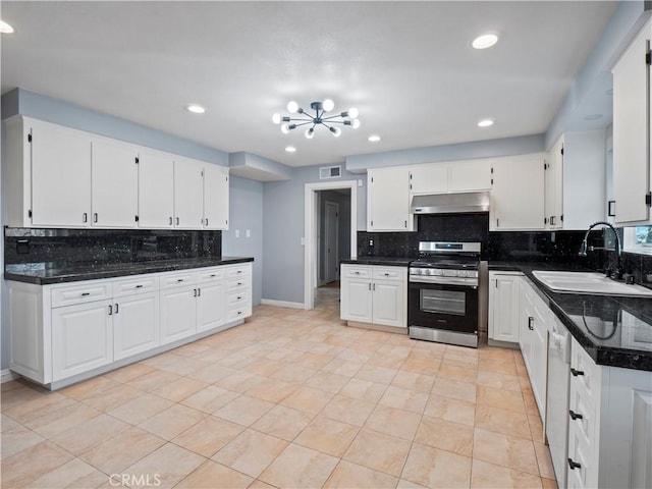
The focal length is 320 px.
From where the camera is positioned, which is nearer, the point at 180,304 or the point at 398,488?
the point at 398,488

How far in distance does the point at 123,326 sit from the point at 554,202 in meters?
4.41

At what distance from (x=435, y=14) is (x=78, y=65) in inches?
93.1

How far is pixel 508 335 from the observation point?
11.8ft

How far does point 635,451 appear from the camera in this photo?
3.23ft

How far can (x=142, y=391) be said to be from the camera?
261 cm

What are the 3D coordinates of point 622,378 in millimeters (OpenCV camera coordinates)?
(909, 410, 995)

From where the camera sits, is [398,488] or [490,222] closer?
[398,488]

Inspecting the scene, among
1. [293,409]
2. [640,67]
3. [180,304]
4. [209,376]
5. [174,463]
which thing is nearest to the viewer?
[640,67]

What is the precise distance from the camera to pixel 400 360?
3.30m

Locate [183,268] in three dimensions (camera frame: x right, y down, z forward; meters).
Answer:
(-1.57, 0.26, 3.59)

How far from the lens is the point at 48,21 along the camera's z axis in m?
1.80

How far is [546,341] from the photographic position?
196cm

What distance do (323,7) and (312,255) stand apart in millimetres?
4038

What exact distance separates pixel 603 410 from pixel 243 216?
5.01 metres

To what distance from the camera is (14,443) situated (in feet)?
6.45

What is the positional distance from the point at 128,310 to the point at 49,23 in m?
2.25

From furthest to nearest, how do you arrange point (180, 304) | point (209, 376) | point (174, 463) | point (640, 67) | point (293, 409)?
1. point (180, 304)
2. point (209, 376)
3. point (293, 409)
4. point (174, 463)
5. point (640, 67)

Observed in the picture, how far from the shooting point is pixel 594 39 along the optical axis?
1907 mm

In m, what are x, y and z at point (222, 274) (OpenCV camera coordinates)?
(-1.31, 0.38, 4.11)

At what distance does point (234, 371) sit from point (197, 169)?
100 inches

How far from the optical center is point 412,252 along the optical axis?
15.2 ft

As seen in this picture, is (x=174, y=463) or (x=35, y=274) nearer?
(x=174, y=463)
